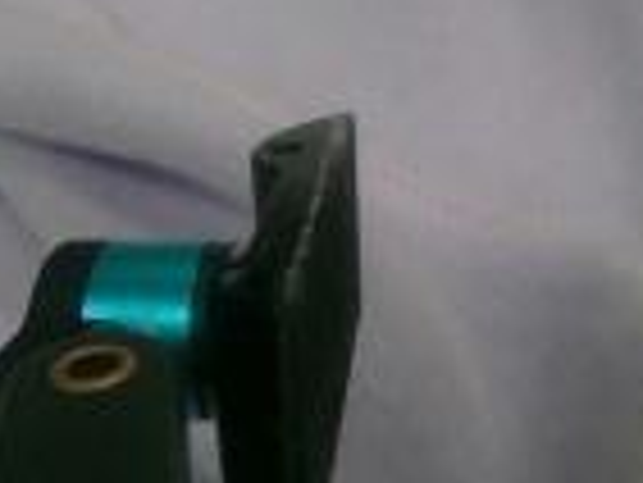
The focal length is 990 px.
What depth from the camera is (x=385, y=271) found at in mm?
138

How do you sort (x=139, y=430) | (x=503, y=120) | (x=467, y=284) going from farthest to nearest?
1. (x=503, y=120)
2. (x=467, y=284)
3. (x=139, y=430)

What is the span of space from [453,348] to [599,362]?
18mm

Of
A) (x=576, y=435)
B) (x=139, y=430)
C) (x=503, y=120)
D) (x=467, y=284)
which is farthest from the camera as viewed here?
(x=503, y=120)

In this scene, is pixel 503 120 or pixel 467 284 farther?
pixel 503 120

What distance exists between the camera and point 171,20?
192 mm

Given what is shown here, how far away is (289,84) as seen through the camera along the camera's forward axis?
17.7 cm

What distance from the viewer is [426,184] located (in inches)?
6.18

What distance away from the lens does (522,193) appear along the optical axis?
0.491ft

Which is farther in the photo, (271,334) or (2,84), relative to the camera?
(2,84)

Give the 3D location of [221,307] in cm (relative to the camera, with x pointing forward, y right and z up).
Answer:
(7.5, -0.7, -0.5)

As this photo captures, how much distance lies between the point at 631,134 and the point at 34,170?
0.101 metres

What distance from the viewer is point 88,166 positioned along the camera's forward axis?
17.1cm

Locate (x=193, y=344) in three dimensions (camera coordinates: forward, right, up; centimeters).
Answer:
(7.8, -0.9, -0.8)

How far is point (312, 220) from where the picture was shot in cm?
8.3

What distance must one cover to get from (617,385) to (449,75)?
2.79 inches

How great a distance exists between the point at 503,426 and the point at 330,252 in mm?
39

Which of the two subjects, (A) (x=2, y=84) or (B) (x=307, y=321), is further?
(A) (x=2, y=84)

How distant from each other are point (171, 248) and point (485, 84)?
0.093m

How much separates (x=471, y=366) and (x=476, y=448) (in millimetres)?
13

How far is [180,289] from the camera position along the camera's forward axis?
0.263 feet

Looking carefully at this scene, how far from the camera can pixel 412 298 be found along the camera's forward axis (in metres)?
0.132

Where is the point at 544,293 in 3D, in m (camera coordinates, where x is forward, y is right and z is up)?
(0.128, 0.029, -0.007)
